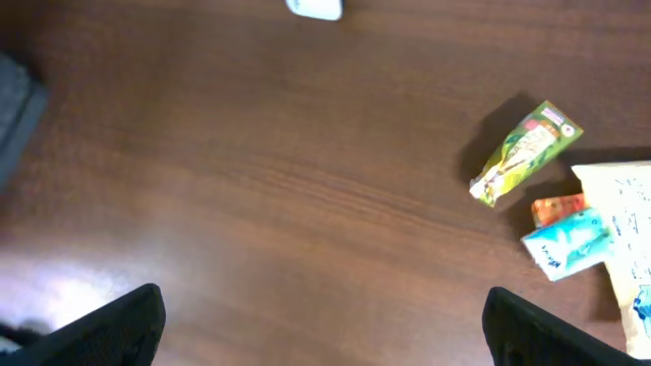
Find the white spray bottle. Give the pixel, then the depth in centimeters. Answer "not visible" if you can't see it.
not visible
Along the viewing direction, how far away is point 49,267 in centimeters? Digits only.
52.6
white bag visible? Yes or no?
yes
Where in the image do you see a small orange packet, and how far from the camera (in centimeters)? Answer "not visible" if you can't see it.
558,207, 38.0 cm
